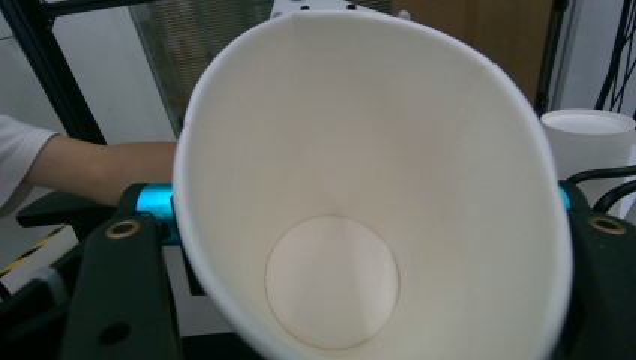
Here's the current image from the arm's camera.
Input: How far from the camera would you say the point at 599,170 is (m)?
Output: 0.21 meters.
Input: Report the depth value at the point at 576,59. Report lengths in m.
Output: 1.97 meters.
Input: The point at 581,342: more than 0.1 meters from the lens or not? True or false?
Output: False.
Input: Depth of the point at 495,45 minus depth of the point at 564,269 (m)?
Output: 1.93 meters.
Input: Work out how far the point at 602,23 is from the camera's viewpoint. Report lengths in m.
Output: 1.79 meters.
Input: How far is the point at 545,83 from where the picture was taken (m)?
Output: 2.10 meters.
